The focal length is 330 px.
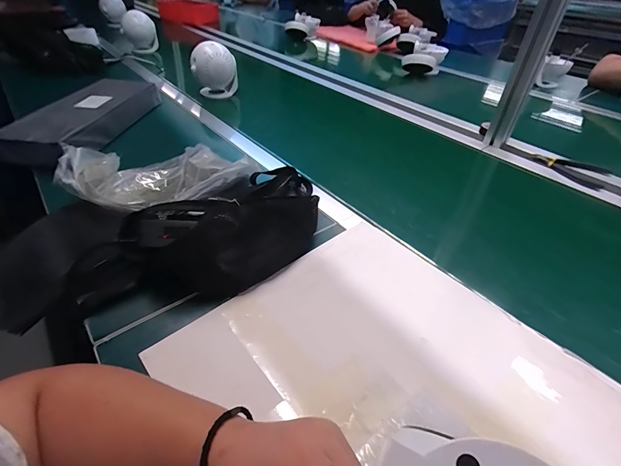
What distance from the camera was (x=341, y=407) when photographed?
11.97 inches

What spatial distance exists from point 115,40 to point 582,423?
215.0cm

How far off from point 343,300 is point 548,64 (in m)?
1.199

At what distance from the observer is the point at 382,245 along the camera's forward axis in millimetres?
468

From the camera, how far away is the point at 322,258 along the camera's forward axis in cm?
44.7

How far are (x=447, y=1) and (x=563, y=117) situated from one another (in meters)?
1.602

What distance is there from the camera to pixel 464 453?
0.158 meters

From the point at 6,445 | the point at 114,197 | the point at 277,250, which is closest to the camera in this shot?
the point at 6,445

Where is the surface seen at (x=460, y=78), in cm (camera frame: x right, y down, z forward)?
(52.6, -53.9, 115.1)

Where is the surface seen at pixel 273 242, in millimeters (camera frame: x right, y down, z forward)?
(-49, 13, 442)

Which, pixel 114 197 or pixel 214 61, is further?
pixel 214 61

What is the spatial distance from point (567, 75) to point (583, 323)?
114.0cm

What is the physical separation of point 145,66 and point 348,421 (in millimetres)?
1370

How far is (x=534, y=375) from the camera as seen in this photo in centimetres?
33.7

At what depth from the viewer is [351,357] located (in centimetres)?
34.2

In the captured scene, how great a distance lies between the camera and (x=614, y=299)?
448 millimetres

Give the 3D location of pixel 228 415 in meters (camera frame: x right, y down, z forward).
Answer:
(-0.058, 0.128, 0.230)

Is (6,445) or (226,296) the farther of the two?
(226,296)

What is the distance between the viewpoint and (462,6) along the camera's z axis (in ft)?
7.422

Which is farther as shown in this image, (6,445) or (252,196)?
(252,196)

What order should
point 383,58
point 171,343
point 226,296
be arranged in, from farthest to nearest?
point 383,58 → point 226,296 → point 171,343

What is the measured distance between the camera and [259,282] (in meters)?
0.415

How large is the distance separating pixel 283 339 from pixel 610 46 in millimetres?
1449
